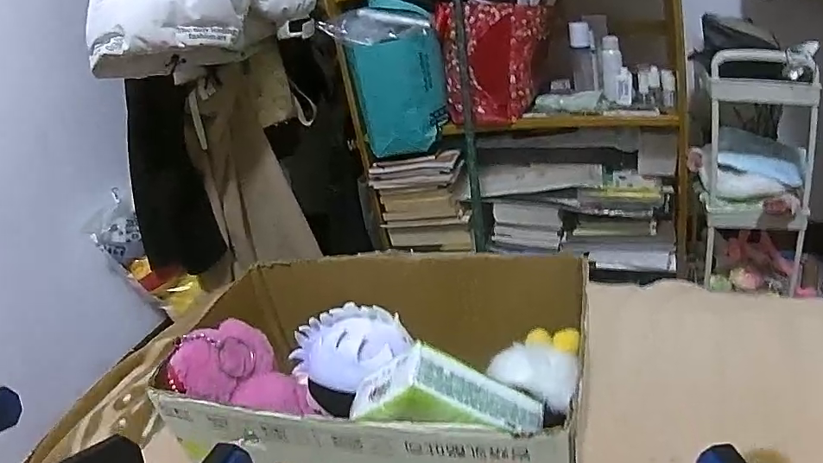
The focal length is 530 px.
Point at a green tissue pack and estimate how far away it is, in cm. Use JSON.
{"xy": [426, 384], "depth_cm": 21.6}
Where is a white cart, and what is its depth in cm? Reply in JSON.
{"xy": [800, 99], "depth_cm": 71.1}
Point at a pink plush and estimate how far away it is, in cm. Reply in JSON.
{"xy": [224, 364], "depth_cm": 28.1}
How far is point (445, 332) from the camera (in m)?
0.379
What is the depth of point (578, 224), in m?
1.161
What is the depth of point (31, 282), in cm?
90.9
